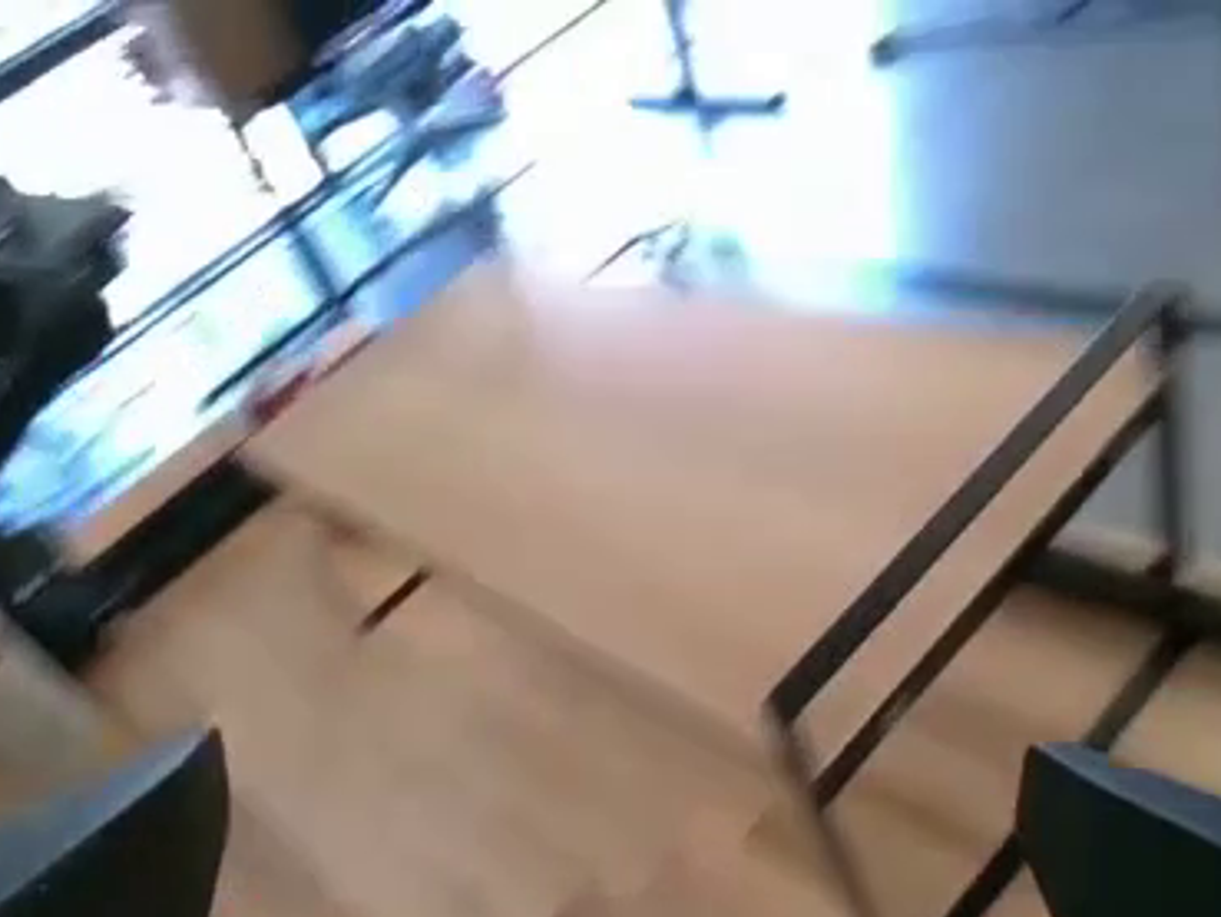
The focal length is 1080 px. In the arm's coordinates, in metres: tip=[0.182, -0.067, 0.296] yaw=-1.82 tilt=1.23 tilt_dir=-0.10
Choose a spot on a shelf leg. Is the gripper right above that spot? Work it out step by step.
Shelf leg: pixel (934, 544)
Spot straight below the gripper: below the image
Error right in the image ≈ 0.053 m
Error up in the image ≈ 0.181 m
Image right, in the arm's axes = (cos(yaw), sin(yaw)) = (cos(-1.82), sin(-1.82)) = (-0.247, -0.969)
Image up, in the arm's axes = (-sin(yaw), cos(yaw)) = (0.969, -0.247)
Move = error right * image right + error up * image up = 0.053 * (-0.247, -0.969) + 0.181 * (0.969, -0.247) = (0.162, -0.096) m
New position = tip + move = (0.182, -0.067) + (0.162, -0.096) = (0.344, -0.163) m
Distance to move = sqrt(0.162^2 + (-0.096)^2) = 0.188 m
Lined up (within 0.02 m)? 0.188 >= 0.02, so no
